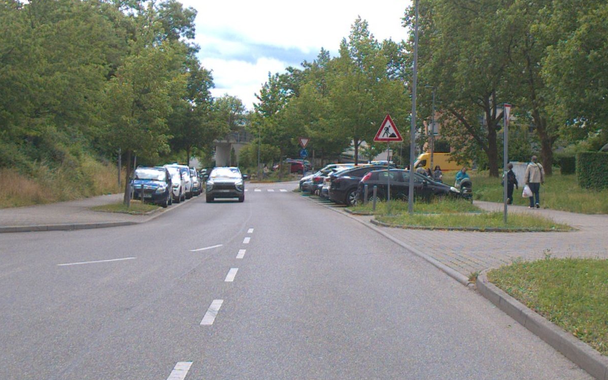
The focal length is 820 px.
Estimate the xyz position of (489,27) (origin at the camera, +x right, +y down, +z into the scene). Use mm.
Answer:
(10894, -9098, 47096)

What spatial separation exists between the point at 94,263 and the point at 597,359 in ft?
28.5

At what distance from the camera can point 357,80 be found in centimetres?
4331

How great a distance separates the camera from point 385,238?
1782cm

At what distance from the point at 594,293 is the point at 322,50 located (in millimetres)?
52914

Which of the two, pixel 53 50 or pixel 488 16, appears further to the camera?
pixel 488 16

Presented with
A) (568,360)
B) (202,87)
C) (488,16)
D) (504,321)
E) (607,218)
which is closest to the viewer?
(568,360)

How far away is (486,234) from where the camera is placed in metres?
18.4

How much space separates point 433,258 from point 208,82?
47893 millimetres

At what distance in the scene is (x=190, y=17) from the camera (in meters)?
68.5

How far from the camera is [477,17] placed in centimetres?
5376

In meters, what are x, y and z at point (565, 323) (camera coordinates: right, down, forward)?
(2.34, 1.14, 7.24)

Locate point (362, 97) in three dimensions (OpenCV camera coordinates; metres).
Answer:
(3.12, -4.74, 43.51)

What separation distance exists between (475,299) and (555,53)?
2697 centimetres

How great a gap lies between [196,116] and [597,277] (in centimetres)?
4928

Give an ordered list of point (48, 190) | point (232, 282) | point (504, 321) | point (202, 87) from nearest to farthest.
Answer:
point (504, 321) → point (232, 282) → point (48, 190) → point (202, 87)

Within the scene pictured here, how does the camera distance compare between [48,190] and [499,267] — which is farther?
[48,190]

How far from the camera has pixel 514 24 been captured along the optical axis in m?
45.6

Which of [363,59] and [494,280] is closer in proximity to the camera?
[494,280]

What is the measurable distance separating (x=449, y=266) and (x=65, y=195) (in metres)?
22.3

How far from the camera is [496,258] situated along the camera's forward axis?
12.9 metres

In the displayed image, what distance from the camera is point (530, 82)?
52.4 m

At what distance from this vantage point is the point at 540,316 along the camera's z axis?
768cm
